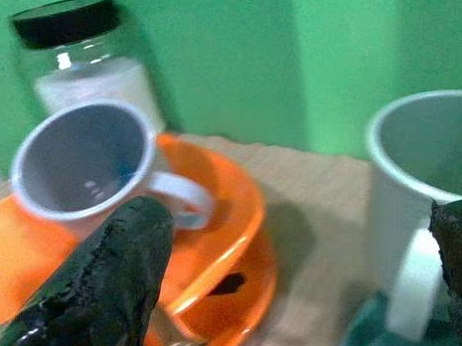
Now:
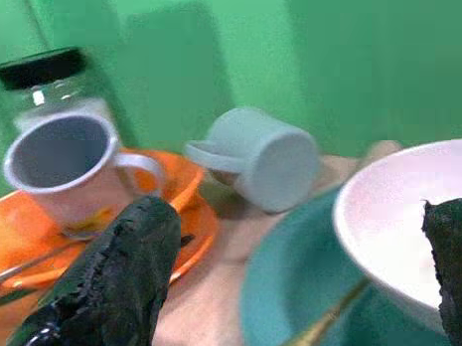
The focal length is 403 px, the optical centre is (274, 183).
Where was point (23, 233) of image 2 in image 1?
[37, 249]
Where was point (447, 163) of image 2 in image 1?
out of view
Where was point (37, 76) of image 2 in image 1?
[62, 33]
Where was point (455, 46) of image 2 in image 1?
out of view
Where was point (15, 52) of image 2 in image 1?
out of view
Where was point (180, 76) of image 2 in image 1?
[238, 43]
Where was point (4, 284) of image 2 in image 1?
out of view
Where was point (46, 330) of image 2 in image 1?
on the gripper
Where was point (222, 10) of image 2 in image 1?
out of view
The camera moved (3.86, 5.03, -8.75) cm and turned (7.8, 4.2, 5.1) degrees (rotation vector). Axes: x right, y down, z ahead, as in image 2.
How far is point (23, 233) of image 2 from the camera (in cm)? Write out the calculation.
Match in image 1: (37, 249)
Lens distortion: small
With the camera's turn undone = (37, 249) rotated by (-7.8, -4.2, -5.1) degrees = (-4, 336)
Shift in y = 336 - 233 = 103 px
Pixels from centre = 336 - 183 = 153 px
Depth = (focal length · move down - pixels from centre · move ahead) / shift = (403 · 5.03 - 153 · (-8.75)) / 103 = (2027.09 - (-1338.75)) / 103 = 3365.84 / 103 = 32.7 cm
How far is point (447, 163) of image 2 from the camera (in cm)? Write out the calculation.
Match in image 1: out of view, so can't triangulate
Depth by eye ≈ 24.0 cm
